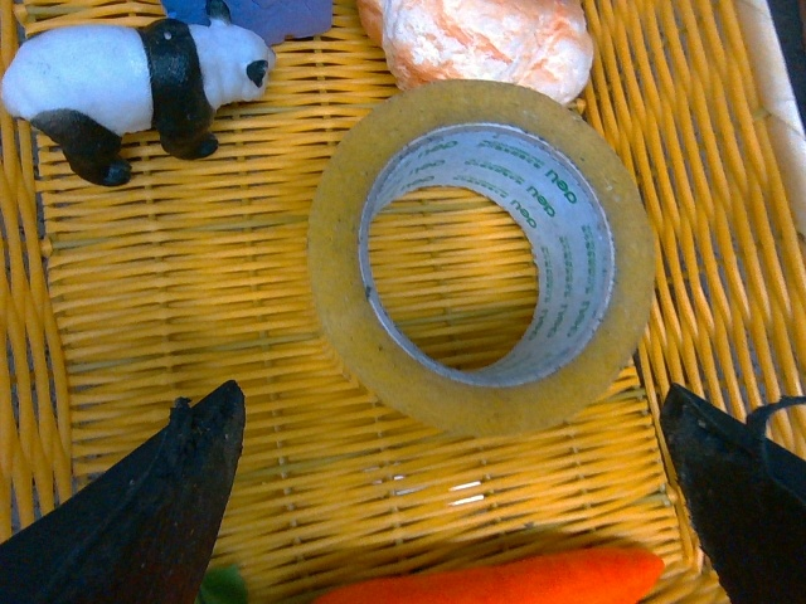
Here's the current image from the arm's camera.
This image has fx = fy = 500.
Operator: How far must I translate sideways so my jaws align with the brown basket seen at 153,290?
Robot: Roughly 9.8 cm left for the brown basket seen at 153,290.
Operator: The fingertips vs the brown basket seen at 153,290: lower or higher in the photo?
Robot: The fingertips are lower in the photo.
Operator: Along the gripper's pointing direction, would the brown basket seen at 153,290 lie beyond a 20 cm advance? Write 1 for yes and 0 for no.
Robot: 0
